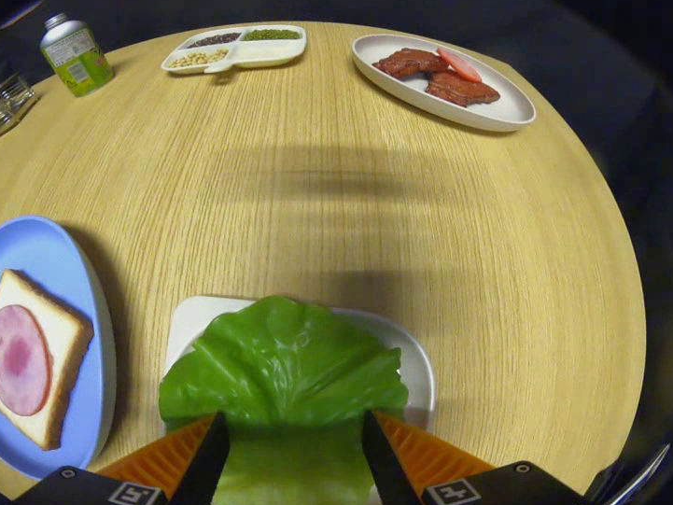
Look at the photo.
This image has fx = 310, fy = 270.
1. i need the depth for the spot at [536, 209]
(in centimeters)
21.9 centimeters
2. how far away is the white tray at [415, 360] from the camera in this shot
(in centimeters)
15.3 centimeters
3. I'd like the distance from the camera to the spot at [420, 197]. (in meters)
0.207 meters
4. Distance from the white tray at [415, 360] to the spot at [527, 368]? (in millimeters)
92 millimeters
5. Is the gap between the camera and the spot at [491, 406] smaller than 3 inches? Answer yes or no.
no
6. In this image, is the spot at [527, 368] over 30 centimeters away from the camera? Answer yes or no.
no
